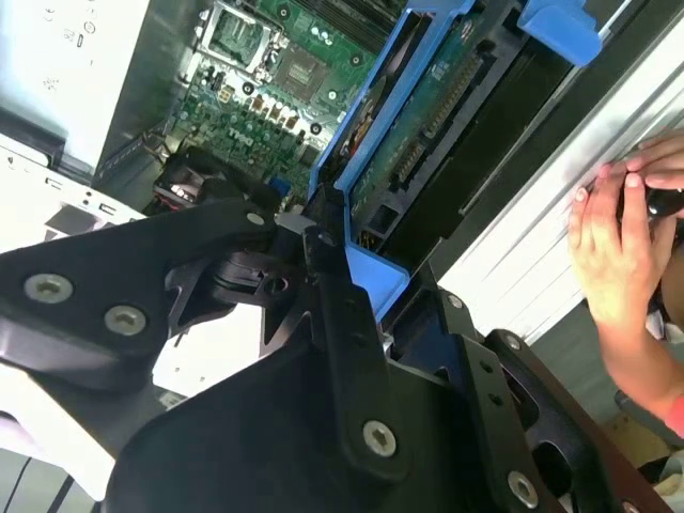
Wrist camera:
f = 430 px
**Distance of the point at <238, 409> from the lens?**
In camera coordinates, the point at <238, 409> has a depth of 6.6 centimetres.

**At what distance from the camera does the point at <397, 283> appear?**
The point at <397, 283> is at a depth of 12.2 centimetres.

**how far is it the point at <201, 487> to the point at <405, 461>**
The actual distance between the point at <201, 487> and the point at <405, 461> is close to 2.9 centimetres.

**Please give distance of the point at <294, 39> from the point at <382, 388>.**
The vector from the point at <294, 39> to the point at <382, 388> has a length of 38.0 centimetres.

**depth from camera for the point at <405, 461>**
From the viewpoint of this photo, the point at <405, 461> is 6.2 centimetres away.

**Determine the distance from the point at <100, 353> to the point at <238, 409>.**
The distance from the point at <100, 353> to the point at <238, 409> is 2.2 centimetres.

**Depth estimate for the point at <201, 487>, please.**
The point at <201, 487> is at a depth of 5.4 centimetres.

